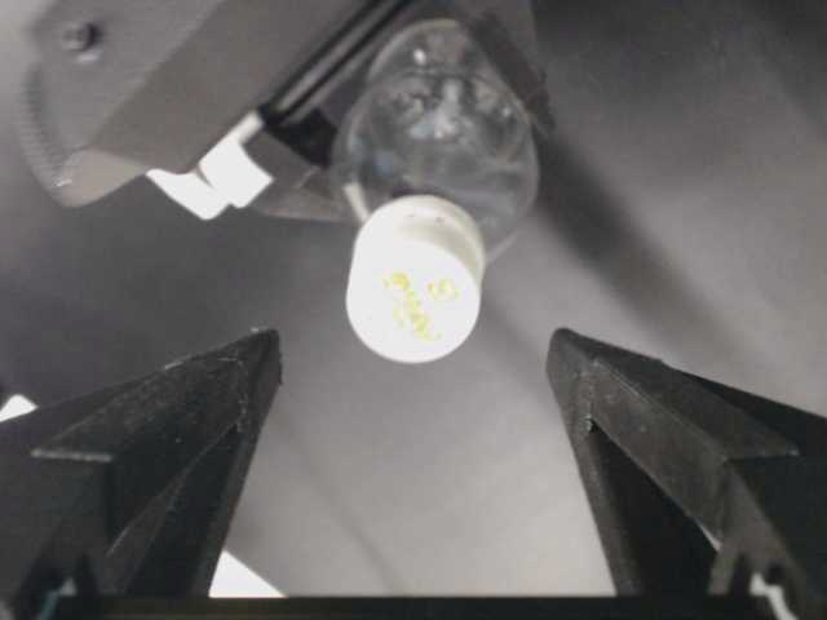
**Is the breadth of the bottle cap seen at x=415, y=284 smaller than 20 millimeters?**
no

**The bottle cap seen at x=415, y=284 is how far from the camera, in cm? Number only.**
19.1

